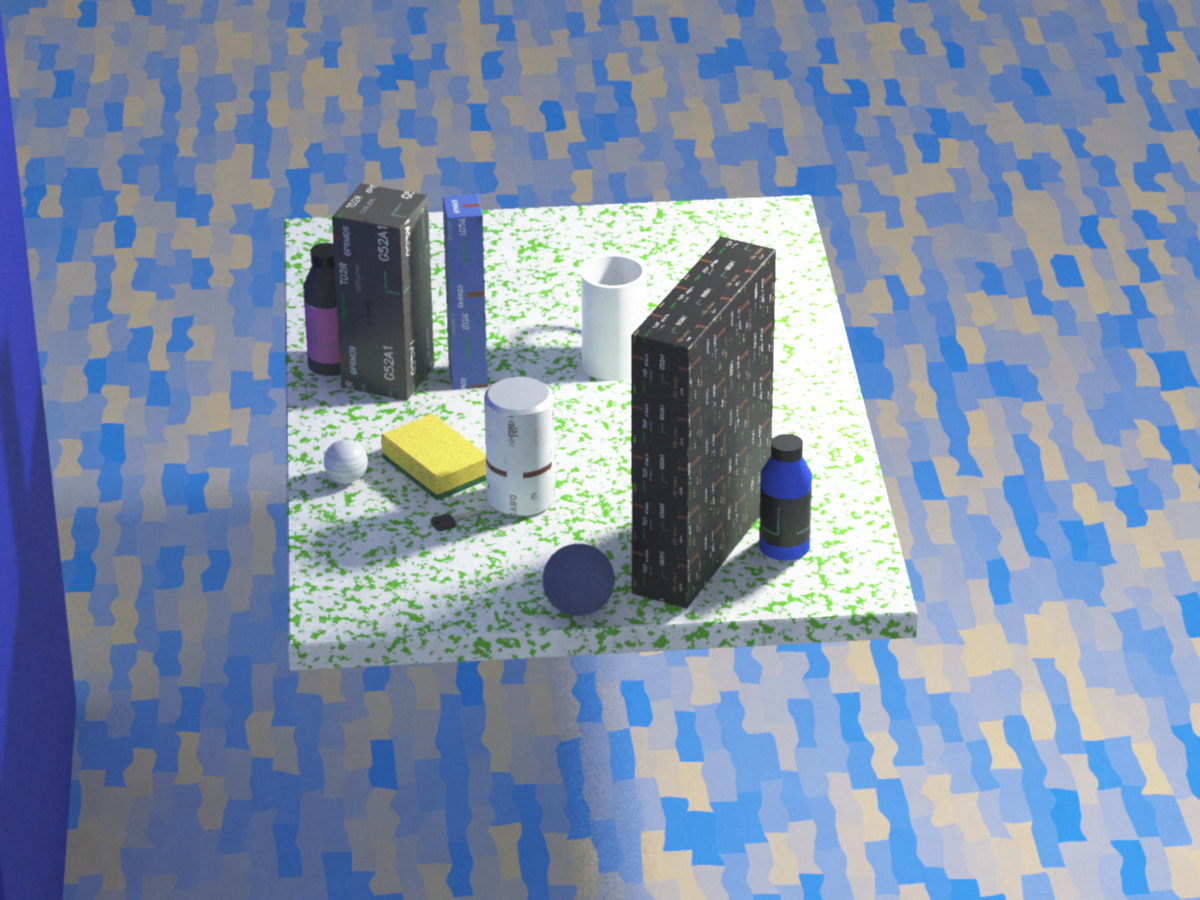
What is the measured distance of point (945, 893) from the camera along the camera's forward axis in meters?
4.015

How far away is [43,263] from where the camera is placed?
5.175 m

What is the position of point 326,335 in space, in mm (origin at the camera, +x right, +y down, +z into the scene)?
(-276, -116, 3667)

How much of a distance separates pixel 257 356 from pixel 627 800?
1086 millimetres

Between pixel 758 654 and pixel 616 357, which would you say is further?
pixel 758 654

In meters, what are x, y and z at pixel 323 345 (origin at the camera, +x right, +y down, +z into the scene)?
(-0.280, -0.106, 3.674)

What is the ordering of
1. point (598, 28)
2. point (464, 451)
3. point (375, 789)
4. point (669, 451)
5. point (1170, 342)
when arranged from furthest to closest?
point (598, 28) → point (1170, 342) → point (375, 789) → point (464, 451) → point (669, 451)

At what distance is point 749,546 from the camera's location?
135.28 inches

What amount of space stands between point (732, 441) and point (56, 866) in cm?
104.6

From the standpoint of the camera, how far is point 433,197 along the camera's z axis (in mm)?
5326

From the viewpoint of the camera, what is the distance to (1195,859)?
4.060m

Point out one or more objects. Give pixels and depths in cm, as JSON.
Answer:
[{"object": "ball", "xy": [578, 579], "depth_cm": 330.2}]

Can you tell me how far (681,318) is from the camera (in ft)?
10.624

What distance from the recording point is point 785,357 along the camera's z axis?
371.7cm

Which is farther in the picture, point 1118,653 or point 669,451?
point 1118,653

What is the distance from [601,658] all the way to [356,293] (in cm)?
91.1

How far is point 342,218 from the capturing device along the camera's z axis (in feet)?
11.682

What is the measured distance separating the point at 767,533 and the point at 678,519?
0.138 meters
